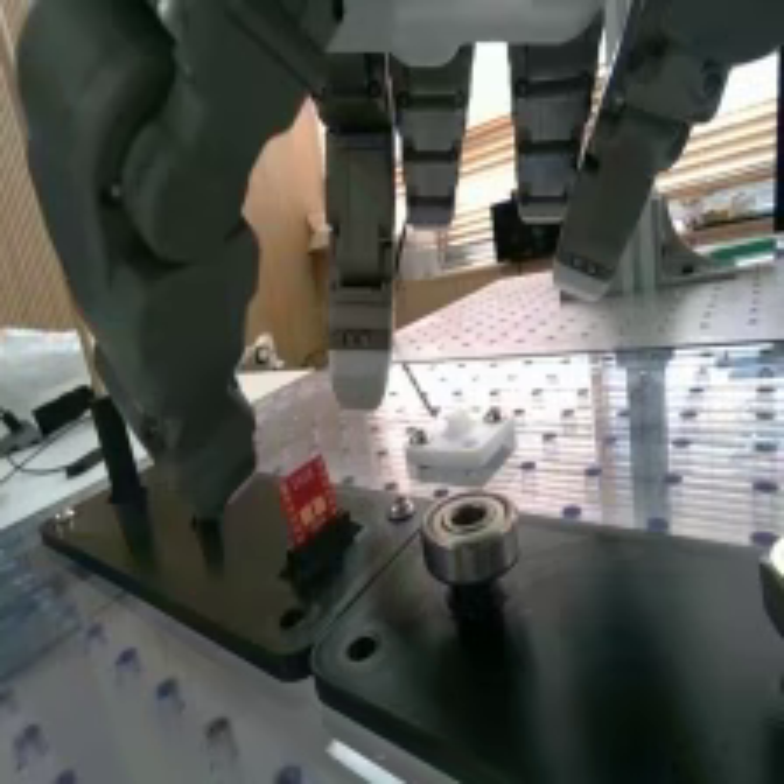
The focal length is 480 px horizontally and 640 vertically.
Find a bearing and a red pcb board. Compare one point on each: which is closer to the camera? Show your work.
Bearing: at (470, 537), depth ≈ 11.1 cm
Red pcb board: at (306, 498), depth ≈ 15.4 cm
Comparison: 11.1 < 15.4
Answer: bearing
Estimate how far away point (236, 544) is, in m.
0.174
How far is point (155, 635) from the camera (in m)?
0.150
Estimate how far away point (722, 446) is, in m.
0.169
